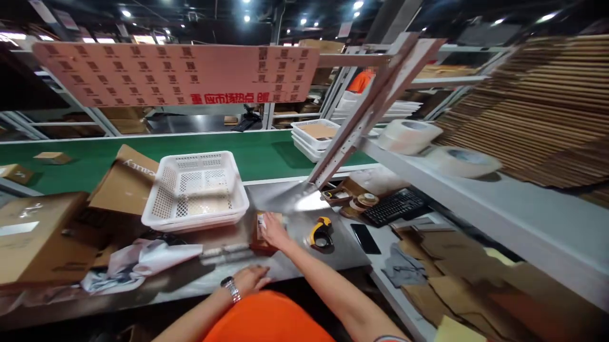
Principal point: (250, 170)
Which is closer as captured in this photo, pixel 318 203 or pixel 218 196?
pixel 218 196

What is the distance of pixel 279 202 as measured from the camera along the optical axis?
40.19 inches

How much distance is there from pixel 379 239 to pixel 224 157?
3.354 ft

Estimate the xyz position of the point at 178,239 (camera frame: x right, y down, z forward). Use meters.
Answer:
(-0.286, 0.368, 0.600)

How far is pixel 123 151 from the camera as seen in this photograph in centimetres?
59.1

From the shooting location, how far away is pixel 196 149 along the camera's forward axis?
1.321 meters

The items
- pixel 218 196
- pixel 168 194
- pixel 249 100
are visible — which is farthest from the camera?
pixel 218 196

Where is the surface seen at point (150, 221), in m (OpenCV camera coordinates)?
(-0.320, 0.220, 0.485)

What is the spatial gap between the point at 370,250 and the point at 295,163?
0.893 metres

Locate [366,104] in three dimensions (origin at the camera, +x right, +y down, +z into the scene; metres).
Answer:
(0.568, -0.417, 0.726)

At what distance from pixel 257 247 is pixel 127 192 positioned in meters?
0.584

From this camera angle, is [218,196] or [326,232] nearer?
[218,196]

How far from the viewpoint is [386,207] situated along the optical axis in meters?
1.536

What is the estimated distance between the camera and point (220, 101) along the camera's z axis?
537 mm

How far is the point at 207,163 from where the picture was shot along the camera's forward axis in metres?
0.851

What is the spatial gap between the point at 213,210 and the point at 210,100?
56.2cm

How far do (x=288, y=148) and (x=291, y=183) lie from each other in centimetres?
63.4

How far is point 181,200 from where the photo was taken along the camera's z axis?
67.7 cm

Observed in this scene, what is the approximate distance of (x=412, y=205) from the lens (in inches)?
61.14

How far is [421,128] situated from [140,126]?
7.806ft

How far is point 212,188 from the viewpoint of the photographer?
29.74 inches

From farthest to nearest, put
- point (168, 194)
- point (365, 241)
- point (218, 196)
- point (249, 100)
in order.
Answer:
1. point (365, 241)
2. point (218, 196)
3. point (168, 194)
4. point (249, 100)
